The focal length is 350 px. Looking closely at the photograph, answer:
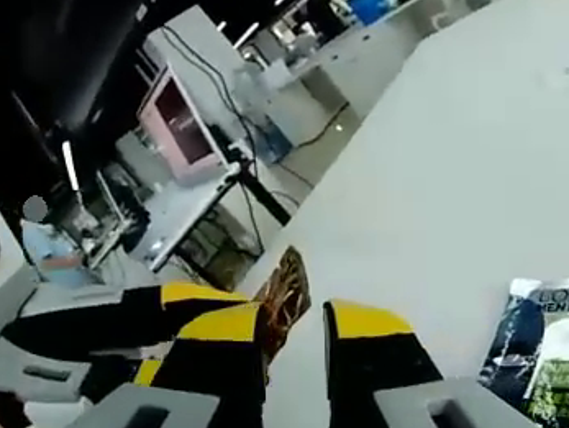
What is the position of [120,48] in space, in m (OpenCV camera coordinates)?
(-0.300, -0.285, 0.523)

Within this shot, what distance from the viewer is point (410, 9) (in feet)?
7.189

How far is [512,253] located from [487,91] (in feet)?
1.086

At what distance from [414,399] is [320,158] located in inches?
128.36

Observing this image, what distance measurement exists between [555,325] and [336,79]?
3.028 m

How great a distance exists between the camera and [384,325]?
92mm

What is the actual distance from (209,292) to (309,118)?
12.138 feet

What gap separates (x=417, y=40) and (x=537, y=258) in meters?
2.617

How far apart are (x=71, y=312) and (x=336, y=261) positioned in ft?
1.097

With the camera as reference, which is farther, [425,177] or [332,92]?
[332,92]

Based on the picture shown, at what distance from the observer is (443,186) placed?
387 mm

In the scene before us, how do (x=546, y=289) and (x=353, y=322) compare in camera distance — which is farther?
(x=546, y=289)

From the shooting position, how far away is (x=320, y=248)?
0.496 m

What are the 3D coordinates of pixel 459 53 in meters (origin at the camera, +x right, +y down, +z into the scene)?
(0.398, -0.347, 0.648)

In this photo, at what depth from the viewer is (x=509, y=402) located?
159 mm

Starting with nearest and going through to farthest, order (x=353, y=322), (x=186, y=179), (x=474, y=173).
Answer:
(x=353, y=322) < (x=474, y=173) < (x=186, y=179)

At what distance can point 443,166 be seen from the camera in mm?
414

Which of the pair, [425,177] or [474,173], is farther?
[425,177]

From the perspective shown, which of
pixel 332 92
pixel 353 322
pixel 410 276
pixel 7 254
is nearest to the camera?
pixel 353 322

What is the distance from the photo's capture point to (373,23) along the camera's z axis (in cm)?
233.1

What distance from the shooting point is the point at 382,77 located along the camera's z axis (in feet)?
8.381

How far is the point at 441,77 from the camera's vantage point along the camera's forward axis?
62.7 cm

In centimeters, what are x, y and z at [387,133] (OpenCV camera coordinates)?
(19.7, -14.9, 62.8)
